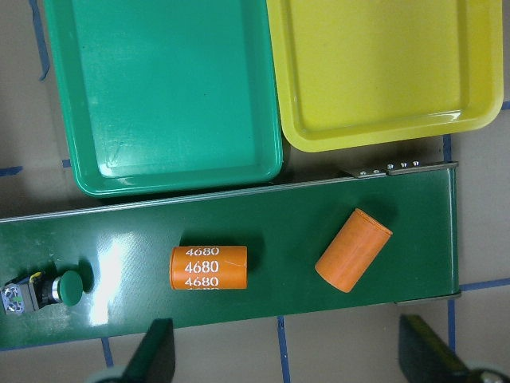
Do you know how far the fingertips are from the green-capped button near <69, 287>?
13.0 in

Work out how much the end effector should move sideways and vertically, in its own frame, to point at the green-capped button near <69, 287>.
left: 8.6 in / down: 2.9 in

